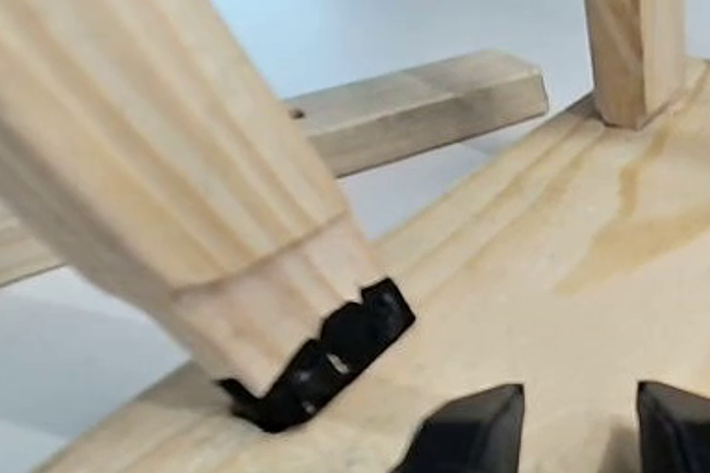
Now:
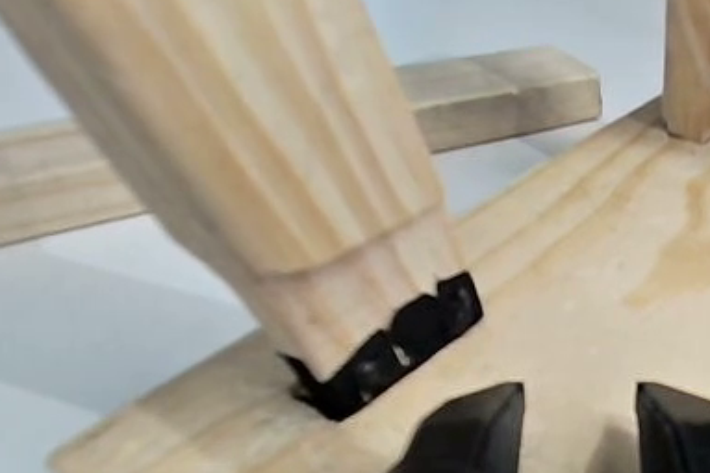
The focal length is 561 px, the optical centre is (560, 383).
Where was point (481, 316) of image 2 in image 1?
[413, 319]
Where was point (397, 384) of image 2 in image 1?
[341, 393]
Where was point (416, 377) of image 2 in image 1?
[357, 384]
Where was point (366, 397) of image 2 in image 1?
[309, 408]
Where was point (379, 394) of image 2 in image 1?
[324, 404]
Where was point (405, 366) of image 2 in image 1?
[343, 374]
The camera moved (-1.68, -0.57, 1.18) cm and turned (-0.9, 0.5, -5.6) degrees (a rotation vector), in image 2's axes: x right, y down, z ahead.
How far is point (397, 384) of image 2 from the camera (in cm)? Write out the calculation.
In image 1: (341, 393)
Lens distortion: small
Without the rotation = (341, 393) rotated by (0.9, -0.5, 5.6) degrees = (336, 362)
Shift in x = 336 − 397 = -61 px
Pixels from centre = 336 − 560 = -224 px
Depth = (focal length × move right − pixels from centre × move ahead) / shift = (561 × (-1.68) − (-224) × 1.18) / (-61) = (-942.48 − (-264.32)) / (-61) = -678.16 / (-61) = 11.1 cm
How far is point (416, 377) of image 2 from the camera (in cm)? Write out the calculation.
In image 1: (357, 384)
Lens distortion: small
Without the rotation = (357, 384) rotated by (0.9, -0.5, 5.6) degrees = (353, 355)
Shift in x = 353 − 416 = -63 px
Pixels from centre = 353 − 560 = -207 px
Depth = (focal length × move right − pixels from centre × move ahead) / shift = (561 × (-1.68) − (-207) × 1.18) / (-63) = (-942.48 − (-244.26)) / (-63) = -698.22 / (-63) = 11.1 cm
